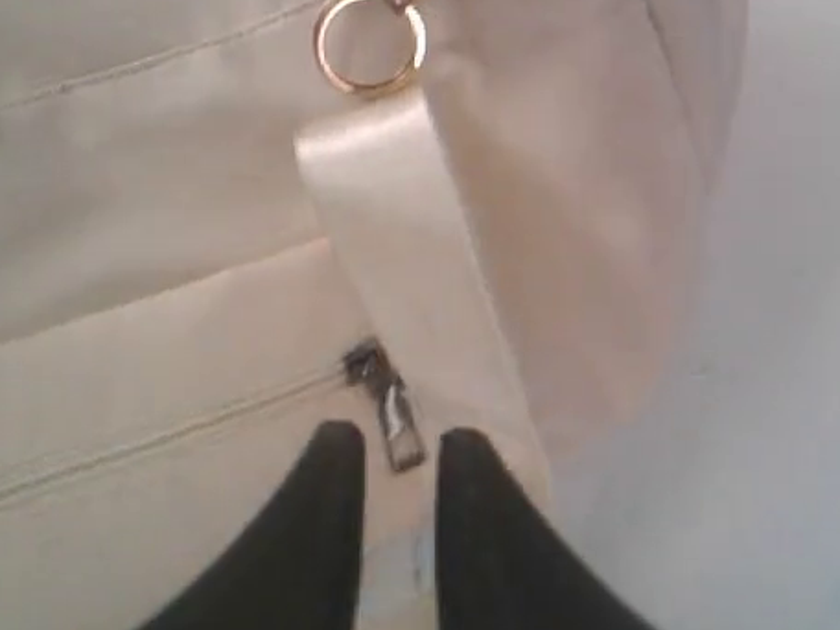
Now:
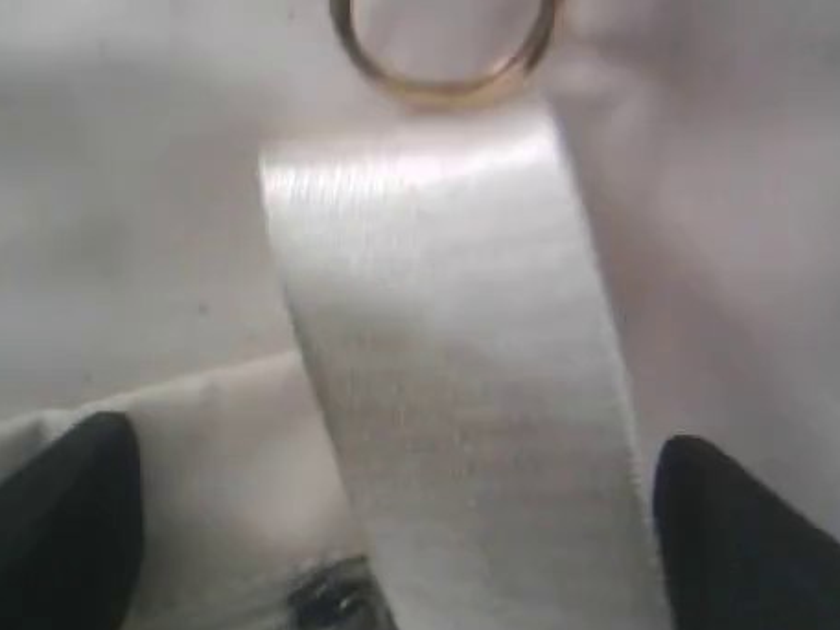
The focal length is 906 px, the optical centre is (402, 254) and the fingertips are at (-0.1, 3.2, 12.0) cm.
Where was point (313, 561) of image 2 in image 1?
[351, 341]
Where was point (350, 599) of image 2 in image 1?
[371, 359]
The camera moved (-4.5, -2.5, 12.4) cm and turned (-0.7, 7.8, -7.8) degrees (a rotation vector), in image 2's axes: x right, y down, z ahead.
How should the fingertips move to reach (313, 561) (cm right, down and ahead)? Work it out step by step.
Same point in image 1: (351, 341)
Lens distortion: small
Corrected for the turn = (351, 341) rotated by (0.7, -7.8, 7.8) degrees = (215, 315)
Parallax in y = 315 - 561 = -246 px
Pixels from centre = 315 - 254 = 61 px
Depth = (focal length · move down - pixels from centre · move ahead) / parallax = (906 · (-2.5) - 61 · 12.4) / (-246) = (-2265 - 756.4) / (-246) = -3021.4 / (-246) = 12.3 cm
Right of the camera = (x - centre x) · depth / focal length = (313 - 402) · 12.3 / 906 = -1.2 cm
Down from the camera = (y - centre y) · depth / focal length = (561 - 254) · 12.3 / 906 = 4.2 cm
Offset = (right, down, depth) - fingertips = (-1.2, 4.2, 12.3) - (-0.1, 3.2, 12.0) = (-1.1, 1.0, 0.3) cm
Between the fingers? maybe
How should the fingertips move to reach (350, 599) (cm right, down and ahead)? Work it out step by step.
Same point in image 1: (371, 359)
Lens distortion: small
Corrected for the turn = (371, 359) rotated by (0.7, -7.8, 7.8) degrees = (233, 336)
Parallax in y = 336 - 599 = -263 px
Pixels from centre = 336 - 254 = 82 px
Depth = (focal length · move down - pixels from centre · move ahead) / parallax = (906 · (-2.5) - 82 · 12.4) / (-263) = (-2265 - 1016.8) / (-263) = -3281.8 / (-263) = 12.5 cm
Right of the camera = (x - centre x) · depth / focal length = (350 - 402) · 12.5 / 906 = -0.7 cm
Down from the camera = (y - centre y) · depth / focal length = (599 - 254) · 12.5 / 906 = 4.8 cm
Offset = (right, down, depth) - fingertips = (-0.7, 4.8, 12.5) - (-0.1, 3.2, 12.0) = (-0.6, 1.6, 0.5) cm
Between the fingers? maybe
